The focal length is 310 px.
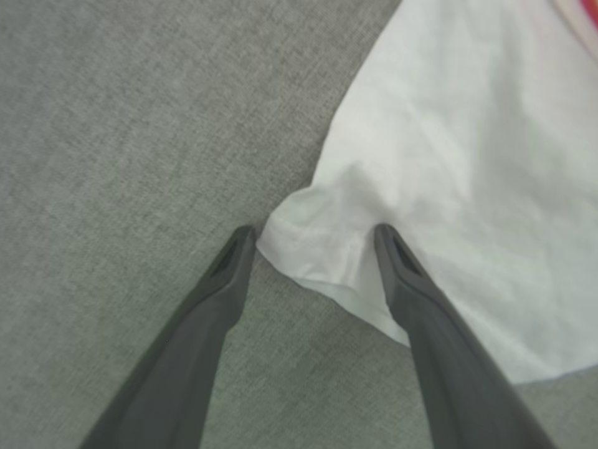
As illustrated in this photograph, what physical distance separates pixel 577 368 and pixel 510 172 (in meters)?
0.089

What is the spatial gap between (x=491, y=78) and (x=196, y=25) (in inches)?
3.39

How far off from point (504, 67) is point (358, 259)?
0.071 meters

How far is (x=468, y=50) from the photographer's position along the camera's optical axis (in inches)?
3.30

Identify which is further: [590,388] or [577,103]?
[590,388]

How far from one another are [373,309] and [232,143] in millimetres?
70

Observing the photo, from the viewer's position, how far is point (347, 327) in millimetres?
104

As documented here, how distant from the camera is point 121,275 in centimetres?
10.0

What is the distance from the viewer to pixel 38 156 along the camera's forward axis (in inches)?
3.62

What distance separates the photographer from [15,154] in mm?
92

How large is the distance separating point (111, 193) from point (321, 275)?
7.0 centimetres

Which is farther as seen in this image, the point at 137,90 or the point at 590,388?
the point at 590,388

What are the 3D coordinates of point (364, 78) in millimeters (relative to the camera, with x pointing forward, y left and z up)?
(85, -19, 42)

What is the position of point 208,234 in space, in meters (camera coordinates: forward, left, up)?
(0.096, 0.028, -0.003)

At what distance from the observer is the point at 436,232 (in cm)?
10.0

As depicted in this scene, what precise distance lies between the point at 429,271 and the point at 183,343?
80 mm

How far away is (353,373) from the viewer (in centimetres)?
10.9

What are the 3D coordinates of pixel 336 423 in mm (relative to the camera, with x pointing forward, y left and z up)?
(115, -14, -75)

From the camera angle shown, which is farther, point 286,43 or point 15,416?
point 15,416

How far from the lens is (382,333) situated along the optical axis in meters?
0.106

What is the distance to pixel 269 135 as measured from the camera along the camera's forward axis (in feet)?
0.295
